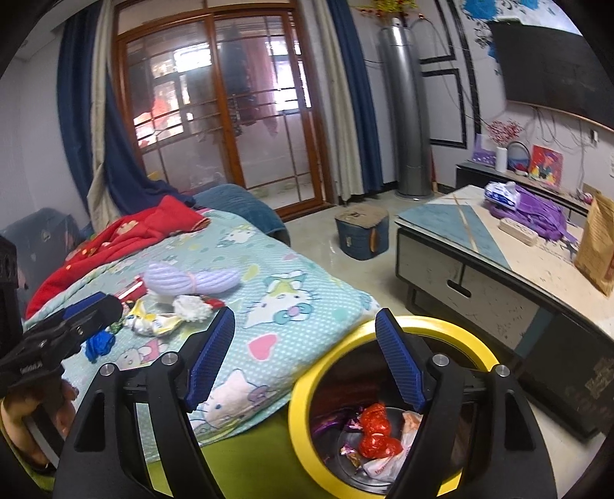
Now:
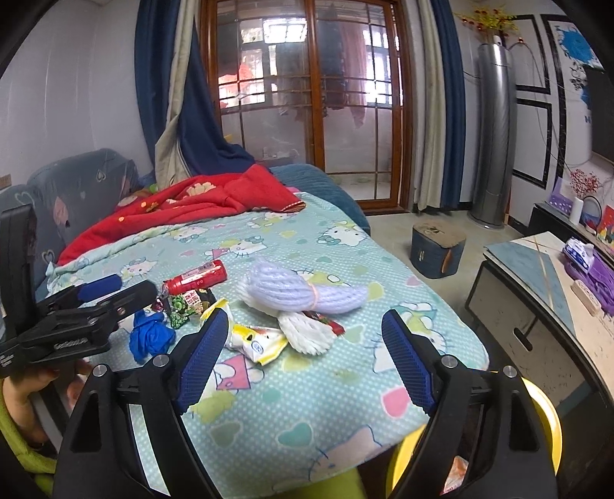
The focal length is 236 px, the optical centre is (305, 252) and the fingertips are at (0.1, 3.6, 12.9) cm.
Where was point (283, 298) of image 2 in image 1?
[166, 284]
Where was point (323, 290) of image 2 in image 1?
[198, 275]
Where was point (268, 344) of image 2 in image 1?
[164, 320]
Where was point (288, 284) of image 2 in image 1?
[168, 273]
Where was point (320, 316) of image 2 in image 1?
[204, 296]
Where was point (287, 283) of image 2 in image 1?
[167, 273]
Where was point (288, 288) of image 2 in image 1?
[167, 276]
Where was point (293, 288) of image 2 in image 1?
[172, 275]
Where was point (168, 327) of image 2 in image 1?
[109, 333]
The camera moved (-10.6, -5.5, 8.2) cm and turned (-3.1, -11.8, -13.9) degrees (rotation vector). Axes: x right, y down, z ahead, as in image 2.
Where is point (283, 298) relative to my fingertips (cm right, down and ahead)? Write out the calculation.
Match in image 1: (166, 284)
Lens distortion: too large to triangulate
Depth by eye ~ 22.5 cm
Right of the camera = (x - centre x) * depth / focal length = (283 - 305) * 22.5 / 236 = -2.1 cm
Down from the camera = (y - centre y) * depth / focal length = (298 - 252) * 22.5 / 236 = 4.4 cm
From the fingertips = (right, down, depth) - fingertips = (-2.1, 4.4, 22.5) - (0.1, 3.6, 12.9) = (-2.2, 0.8, 9.6) cm
Would closing now pinch that exact spot? no
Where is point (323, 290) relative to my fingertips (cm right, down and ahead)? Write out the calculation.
Match in image 1: (198, 275)
Lens distortion: too large to triangulate
Depth by eye ~ 25.4 cm
Right of the camera = (x - centre x) * depth / focal length = (323 - 305) * 25.4 / 236 = 1.9 cm
Down from the camera = (y - centre y) * depth / focal length = (290 - 252) * 25.4 / 236 = 4.1 cm
From the fingertips = (right, down, depth) - fingertips = (1.9, 4.1, 25.4) - (0.1, 3.6, 12.9) = (1.8, 0.5, 12.5) cm
Would closing now pinch that exact spot? no
